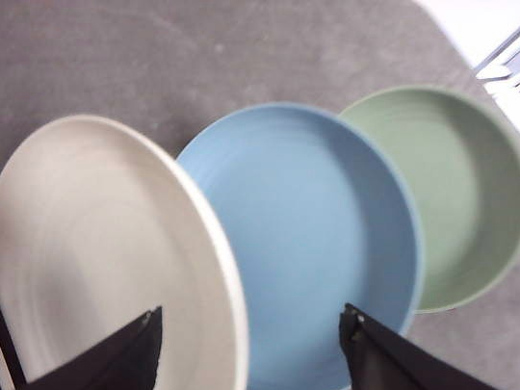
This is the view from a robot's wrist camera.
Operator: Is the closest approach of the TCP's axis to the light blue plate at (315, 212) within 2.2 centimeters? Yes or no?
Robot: no
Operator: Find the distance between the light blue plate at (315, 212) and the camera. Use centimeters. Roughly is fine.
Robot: around 30 centimeters
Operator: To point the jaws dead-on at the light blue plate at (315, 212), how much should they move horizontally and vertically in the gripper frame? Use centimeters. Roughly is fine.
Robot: right: 4 centimeters; down: 2 centimeters
